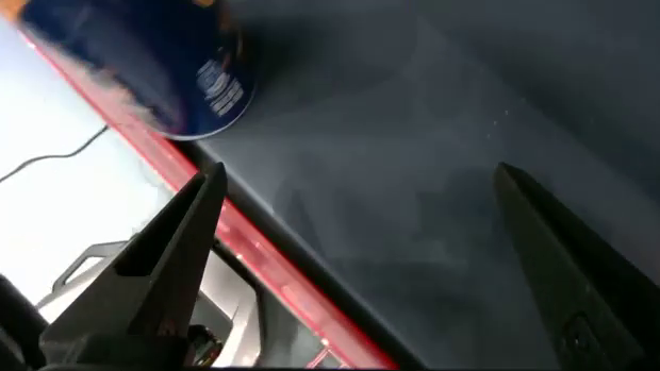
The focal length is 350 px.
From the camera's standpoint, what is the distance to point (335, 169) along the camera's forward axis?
0.17 metres

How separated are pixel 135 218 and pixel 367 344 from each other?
1069 mm

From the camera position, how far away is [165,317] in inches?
3.15

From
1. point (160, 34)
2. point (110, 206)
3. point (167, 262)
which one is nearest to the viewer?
point (167, 262)

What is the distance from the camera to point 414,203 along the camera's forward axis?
0.17 meters

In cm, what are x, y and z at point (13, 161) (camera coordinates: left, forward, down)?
(95.2, 106.0, -7.4)

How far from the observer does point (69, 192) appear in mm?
1068

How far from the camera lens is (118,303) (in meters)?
0.07

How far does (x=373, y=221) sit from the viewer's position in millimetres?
165

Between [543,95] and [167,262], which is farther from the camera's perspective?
[543,95]

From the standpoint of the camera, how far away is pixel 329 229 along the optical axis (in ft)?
0.54

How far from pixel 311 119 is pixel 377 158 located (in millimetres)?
38

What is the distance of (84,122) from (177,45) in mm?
1201

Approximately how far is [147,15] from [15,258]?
1340 millimetres

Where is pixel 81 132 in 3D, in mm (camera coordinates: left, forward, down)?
(758, 1072, -162)

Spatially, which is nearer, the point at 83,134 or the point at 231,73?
the point at 231,73

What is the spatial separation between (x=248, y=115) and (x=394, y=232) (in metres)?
0.09

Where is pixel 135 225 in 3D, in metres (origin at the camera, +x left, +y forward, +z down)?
(0.576, 1.043, 0.121)

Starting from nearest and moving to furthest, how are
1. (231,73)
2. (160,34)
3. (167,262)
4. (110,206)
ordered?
(167,262)
(160,34)
(231,73)
(110,206)

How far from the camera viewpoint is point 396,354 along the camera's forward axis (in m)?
0.16

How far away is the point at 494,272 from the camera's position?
16.1 centimetres

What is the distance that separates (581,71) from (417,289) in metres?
0.14

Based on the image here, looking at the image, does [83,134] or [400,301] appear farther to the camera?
[83,134]
